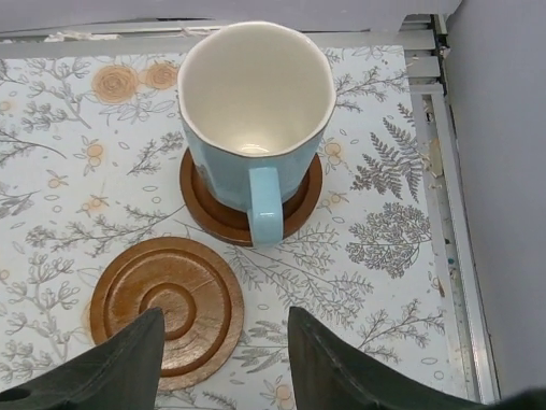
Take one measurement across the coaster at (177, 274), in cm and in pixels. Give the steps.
Physical size ≈ 10.8 cm
Edges: (110, 264), (231, 352)
Size in the image = √((231 - 110)² + (352 - 264)²) = 150 px
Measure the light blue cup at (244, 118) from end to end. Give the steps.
Physical size ≈ 10.6 cm
Edges: (214, 196), (281, 27)
Size in the image = √((281 - 214)² + (196 - 27)²) = 182 px
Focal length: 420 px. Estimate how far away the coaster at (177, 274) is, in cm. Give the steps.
Distance = focal length × physical size / size in the image = 420 × 10.8 / 150 = 30.2 cm
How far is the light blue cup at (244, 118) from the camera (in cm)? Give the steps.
Distance = focal length × physical size / size in the image = 420 × 10.6 / 182 = 24.5 cm
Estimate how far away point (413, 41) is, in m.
0.386
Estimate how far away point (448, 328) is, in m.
0.308
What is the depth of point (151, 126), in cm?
35.0
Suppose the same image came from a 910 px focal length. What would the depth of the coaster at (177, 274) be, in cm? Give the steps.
Distance = focal length × physical size / size in the image = 910 × 10.8 / 150 = 65.5 cm
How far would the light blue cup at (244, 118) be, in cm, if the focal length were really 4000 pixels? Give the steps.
Distance = focal length × physical size / size in the image = 4000 × 10.6 / 182 = 233.0 cm
